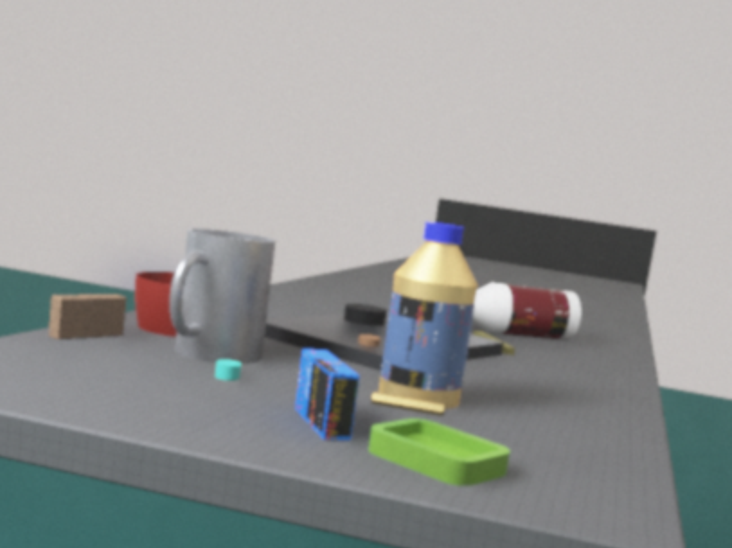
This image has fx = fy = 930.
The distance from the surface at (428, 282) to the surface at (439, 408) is 10 centimetres.
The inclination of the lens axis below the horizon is 6 deg.
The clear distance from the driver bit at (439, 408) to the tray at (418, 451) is 8 centimetres.
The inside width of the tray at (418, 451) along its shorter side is 4 centimetres.
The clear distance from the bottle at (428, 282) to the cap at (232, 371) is 11 centimetres.
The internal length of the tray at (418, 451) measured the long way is 7 centimetres.
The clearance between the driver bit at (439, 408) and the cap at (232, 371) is 11 centimetres.
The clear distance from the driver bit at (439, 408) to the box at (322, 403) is 5 centimetres.
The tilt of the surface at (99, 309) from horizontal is 90 deg.
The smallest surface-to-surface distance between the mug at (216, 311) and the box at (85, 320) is 5 centimetres.
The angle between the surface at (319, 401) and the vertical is 0 deg.
